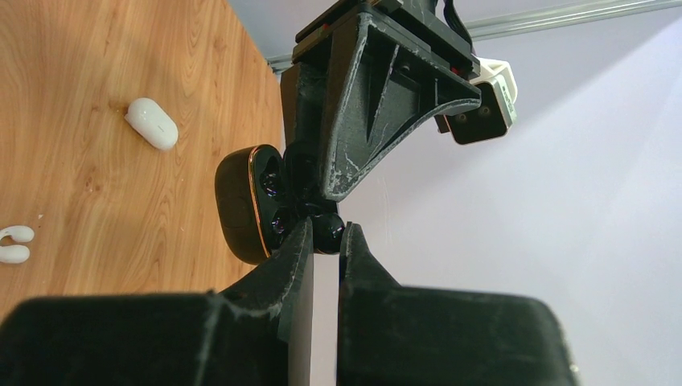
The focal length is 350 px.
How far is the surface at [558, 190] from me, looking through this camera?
approximately 64 centimeters
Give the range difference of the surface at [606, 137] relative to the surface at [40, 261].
approximately 38 centimeters
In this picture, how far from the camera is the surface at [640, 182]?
approximately 61 centimeters
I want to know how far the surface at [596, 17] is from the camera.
approximately 72 centimeters
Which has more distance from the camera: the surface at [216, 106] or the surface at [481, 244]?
the surface at [481, 244]
